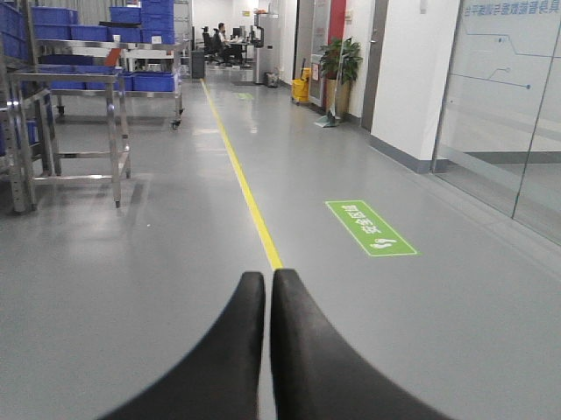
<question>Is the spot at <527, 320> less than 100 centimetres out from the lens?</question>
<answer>no</answer>
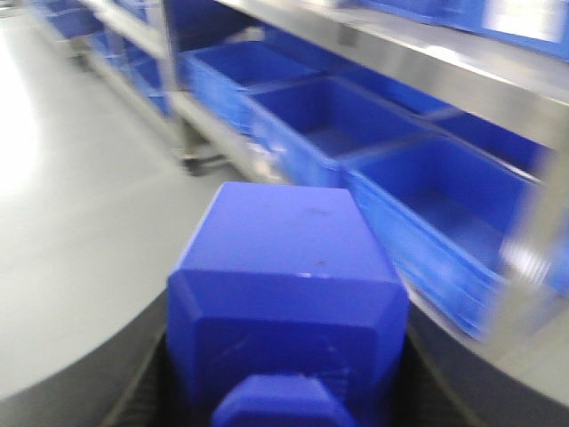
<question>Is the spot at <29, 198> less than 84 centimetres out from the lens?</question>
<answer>no</answer>
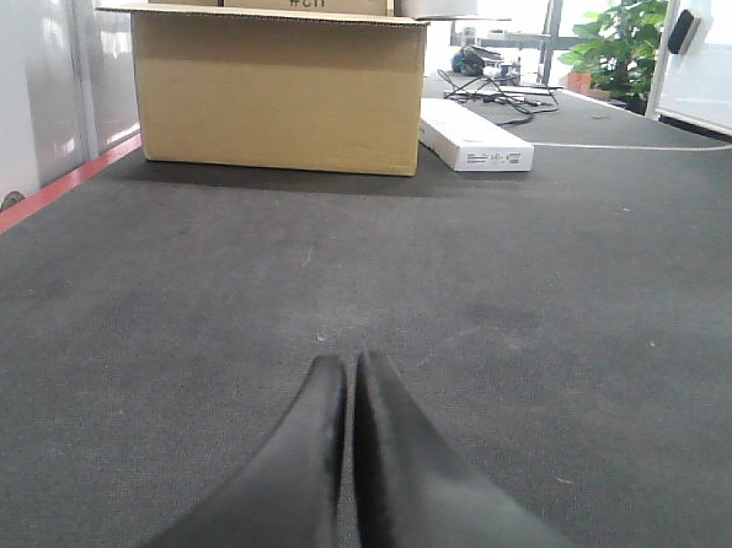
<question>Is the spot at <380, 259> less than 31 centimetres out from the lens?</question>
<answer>no</answer>
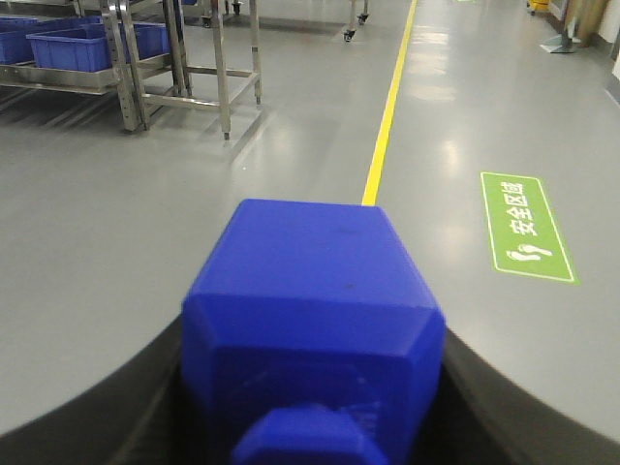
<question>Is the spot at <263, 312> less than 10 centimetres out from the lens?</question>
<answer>yes</answer>
